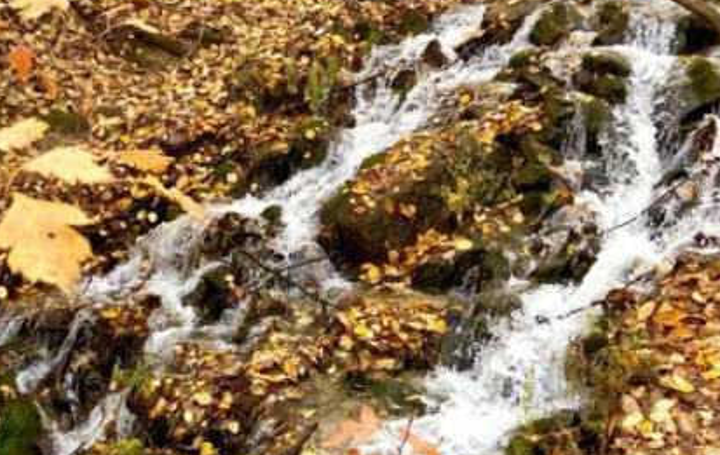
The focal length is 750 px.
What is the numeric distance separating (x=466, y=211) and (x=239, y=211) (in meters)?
2.24

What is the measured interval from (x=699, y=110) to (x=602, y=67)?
1.07 m

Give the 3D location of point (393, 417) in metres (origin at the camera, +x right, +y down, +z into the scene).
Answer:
(0.22, 1.36, 5.54)

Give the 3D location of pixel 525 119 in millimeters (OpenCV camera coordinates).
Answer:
(1642, -1103, 7830)

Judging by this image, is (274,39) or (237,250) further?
(274,39)

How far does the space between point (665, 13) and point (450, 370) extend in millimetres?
5740

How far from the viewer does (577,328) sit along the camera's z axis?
20.1ft

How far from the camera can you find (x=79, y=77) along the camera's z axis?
8.61m

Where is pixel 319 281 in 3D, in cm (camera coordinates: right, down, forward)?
(-40, 50, 712)

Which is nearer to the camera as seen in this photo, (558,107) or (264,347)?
(264,347)

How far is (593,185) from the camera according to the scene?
7.57 m

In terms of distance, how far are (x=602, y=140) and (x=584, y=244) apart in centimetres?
145

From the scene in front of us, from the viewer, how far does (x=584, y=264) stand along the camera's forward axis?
6753mm

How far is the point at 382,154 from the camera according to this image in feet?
26.0

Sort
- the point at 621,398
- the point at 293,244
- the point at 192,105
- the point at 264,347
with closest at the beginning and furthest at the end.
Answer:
1. the point at 621,398
2. the point at 264,347
3. the point at 293,244
4. the point at 192,105

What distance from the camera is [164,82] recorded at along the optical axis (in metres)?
8.99

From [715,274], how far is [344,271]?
9.99 feet

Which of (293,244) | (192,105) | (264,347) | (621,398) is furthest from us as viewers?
(192,105)

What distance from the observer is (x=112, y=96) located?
8633mm

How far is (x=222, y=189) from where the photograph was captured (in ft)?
26.0

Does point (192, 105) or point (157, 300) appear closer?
point (157, 300)

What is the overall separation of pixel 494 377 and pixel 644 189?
8.75 feet

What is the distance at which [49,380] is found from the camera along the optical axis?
246 inches
